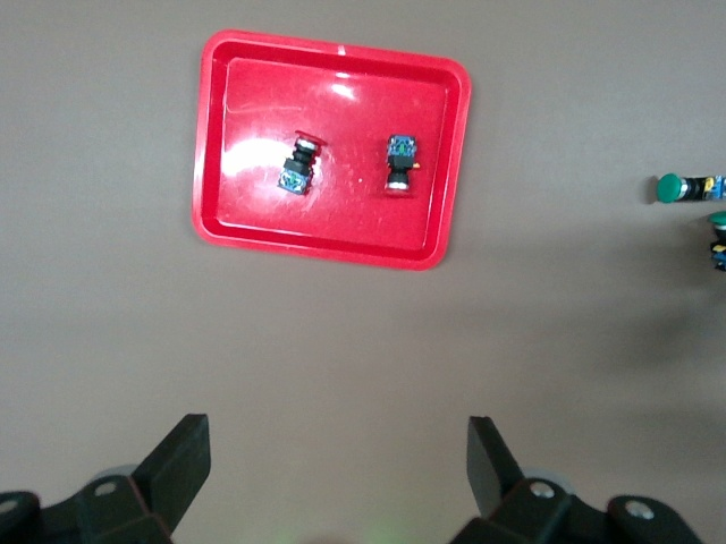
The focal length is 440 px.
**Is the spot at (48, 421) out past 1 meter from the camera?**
no

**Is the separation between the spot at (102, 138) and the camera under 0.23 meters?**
no

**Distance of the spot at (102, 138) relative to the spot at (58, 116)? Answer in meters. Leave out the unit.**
0.062

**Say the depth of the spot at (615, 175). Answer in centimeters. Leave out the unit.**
58.6

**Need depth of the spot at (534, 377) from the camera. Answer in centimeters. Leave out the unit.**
63.7

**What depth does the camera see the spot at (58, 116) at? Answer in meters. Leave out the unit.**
0.571

